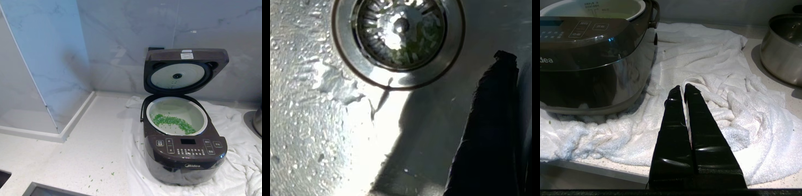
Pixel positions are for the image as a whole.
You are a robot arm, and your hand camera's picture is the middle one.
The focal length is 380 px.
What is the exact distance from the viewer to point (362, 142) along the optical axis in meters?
0.375

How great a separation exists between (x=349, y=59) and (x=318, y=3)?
55 millimetres

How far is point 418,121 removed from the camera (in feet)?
1.203

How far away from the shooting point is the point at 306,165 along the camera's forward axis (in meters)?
0.382

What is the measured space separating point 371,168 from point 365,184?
1.7 centimetres

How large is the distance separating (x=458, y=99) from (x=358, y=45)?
0.105 metres

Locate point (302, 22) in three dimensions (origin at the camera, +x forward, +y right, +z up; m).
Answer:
(0.362, -0.085, 0.068)

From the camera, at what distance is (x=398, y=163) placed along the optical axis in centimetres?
37.4

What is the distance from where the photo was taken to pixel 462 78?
0.356 m

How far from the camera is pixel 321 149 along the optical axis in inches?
14.90

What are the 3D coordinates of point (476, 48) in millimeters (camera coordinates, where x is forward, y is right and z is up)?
(352, 72, 48)

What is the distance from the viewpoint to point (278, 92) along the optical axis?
1.225 feet

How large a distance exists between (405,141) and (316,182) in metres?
0.093

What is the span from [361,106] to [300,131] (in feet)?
0.200

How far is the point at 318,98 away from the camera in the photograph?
372 millimetres

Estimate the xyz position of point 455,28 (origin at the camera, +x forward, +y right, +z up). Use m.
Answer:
(0.352, 0.052, 0.066)

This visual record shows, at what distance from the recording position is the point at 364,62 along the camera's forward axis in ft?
1.198

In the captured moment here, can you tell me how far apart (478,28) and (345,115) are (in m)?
0.150
